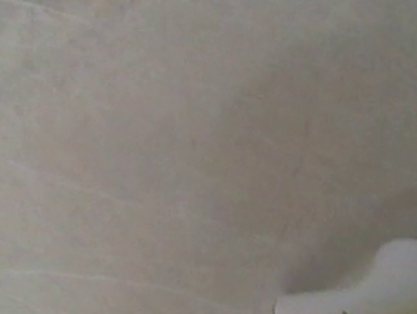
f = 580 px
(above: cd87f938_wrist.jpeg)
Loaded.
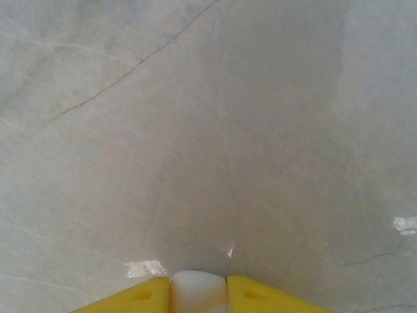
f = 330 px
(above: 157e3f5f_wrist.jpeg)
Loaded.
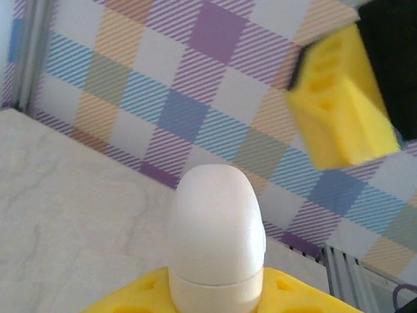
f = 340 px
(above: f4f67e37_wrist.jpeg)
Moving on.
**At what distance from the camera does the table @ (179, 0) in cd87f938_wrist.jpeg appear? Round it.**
The table @ (179, 0) in cd87f938_wrist.jpeg sits about 9 cm away.

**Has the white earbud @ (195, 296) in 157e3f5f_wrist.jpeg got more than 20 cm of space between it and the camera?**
Nope.

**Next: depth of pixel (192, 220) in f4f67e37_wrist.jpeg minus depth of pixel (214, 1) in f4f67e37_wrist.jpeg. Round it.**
About -54 cm.

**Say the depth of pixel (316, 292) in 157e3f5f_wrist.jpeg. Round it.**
The depth is 9 cm.

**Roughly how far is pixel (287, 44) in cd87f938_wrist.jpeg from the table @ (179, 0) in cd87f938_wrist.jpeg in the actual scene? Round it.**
~2 cm

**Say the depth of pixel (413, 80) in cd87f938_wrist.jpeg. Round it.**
Estimated at 8 cm.

